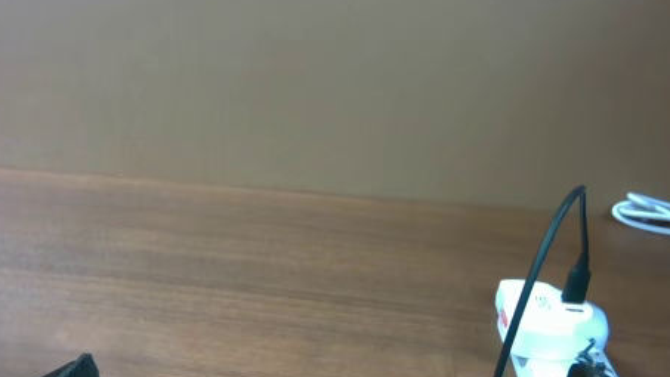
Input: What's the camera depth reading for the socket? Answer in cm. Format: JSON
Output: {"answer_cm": 32.7}
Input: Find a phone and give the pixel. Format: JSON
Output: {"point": null}
